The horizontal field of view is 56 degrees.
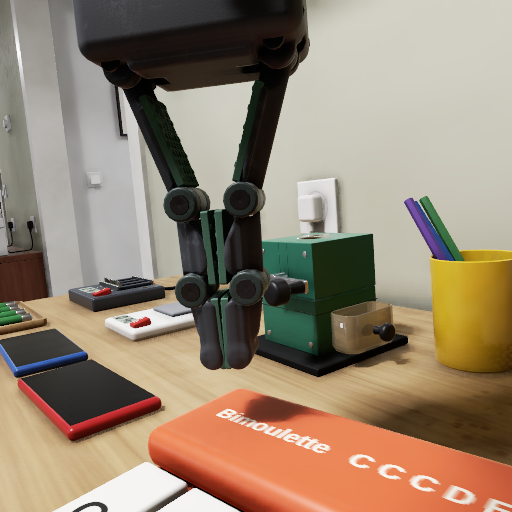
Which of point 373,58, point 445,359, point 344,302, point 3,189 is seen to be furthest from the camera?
point 3,189

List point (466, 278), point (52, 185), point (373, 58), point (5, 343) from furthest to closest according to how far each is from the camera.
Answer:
point (52, 185) > point (373, 58) > point (5, 343) > point (466, 278)

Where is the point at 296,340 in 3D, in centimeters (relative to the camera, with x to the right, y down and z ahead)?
(3.8, 7.9, 44.9)

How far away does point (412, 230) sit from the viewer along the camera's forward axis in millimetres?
614

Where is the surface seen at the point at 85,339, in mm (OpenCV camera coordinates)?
(-206, 101, 582)

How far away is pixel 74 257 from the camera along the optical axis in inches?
91.59

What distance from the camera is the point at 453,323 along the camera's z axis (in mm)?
387

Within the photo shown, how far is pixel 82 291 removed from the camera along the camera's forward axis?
2.627 feet

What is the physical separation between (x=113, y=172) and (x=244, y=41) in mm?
2607

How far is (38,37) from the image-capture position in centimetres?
218.6

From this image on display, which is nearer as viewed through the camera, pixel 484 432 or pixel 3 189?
pixel 484 432

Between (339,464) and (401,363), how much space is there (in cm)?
24.6

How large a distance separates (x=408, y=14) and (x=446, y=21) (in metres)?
0.06

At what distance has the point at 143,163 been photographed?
4.078 ft

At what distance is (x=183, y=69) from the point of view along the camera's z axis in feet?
0.68

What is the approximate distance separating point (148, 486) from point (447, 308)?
28.1 centimetres

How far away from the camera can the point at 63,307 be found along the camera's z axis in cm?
79.2

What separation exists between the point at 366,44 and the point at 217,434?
56.9cm

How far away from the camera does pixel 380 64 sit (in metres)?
0.62

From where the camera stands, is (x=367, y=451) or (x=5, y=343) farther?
(x=5, y=343)

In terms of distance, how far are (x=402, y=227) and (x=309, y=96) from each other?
0.838 feet

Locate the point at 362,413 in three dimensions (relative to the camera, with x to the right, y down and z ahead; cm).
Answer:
(7.3, 10.8, 33.1)

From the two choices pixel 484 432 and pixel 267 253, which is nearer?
pixel 484 432
